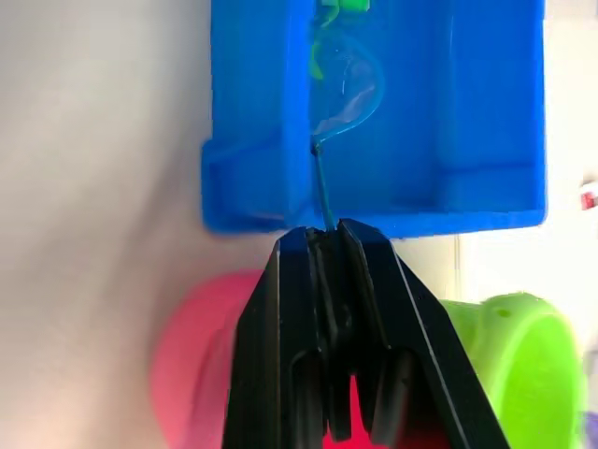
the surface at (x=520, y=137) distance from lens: 23 cm
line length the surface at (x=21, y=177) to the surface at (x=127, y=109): 5 cm
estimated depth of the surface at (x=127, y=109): 16 cm
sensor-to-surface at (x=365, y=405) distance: 6 cm
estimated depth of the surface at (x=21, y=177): 14 cm
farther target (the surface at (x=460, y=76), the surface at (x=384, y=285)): The surface at (x=460, y=76)
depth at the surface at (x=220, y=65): 18 cm
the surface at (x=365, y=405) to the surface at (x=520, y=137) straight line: 22 cm
